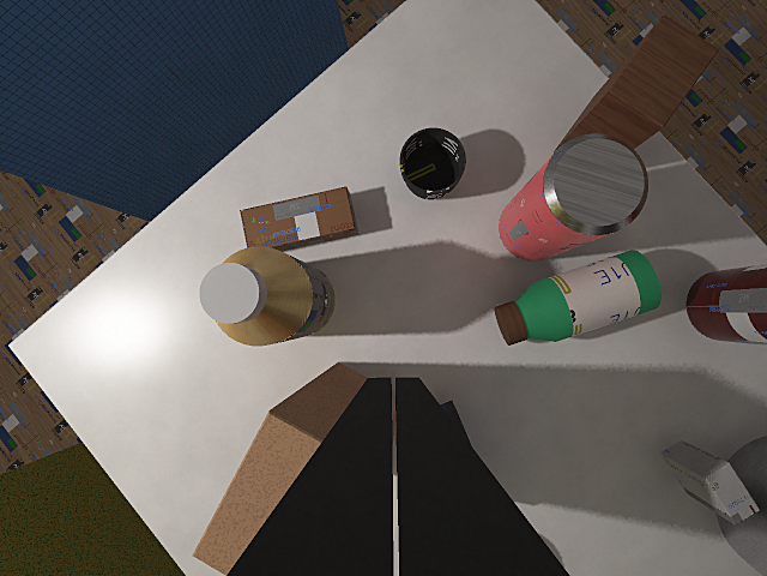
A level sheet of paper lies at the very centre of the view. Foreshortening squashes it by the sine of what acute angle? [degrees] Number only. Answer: 86
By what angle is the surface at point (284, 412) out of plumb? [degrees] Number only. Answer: 1
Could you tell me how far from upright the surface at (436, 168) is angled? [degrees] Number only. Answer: 90
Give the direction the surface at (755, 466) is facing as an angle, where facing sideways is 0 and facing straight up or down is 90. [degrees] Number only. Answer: 3
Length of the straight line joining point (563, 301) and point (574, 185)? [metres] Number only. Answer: 0.108
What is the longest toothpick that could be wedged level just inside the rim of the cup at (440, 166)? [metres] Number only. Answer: 0.044
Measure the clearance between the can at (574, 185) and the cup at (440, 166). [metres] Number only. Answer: 0.040
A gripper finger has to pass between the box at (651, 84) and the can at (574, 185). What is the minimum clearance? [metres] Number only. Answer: 0.032
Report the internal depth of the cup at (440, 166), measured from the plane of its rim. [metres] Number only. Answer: 0.035
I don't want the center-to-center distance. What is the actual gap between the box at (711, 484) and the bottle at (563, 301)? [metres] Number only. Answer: 0.102
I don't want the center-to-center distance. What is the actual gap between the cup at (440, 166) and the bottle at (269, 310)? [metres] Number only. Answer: 0.091
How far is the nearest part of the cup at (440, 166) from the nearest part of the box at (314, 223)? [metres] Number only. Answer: 0.042
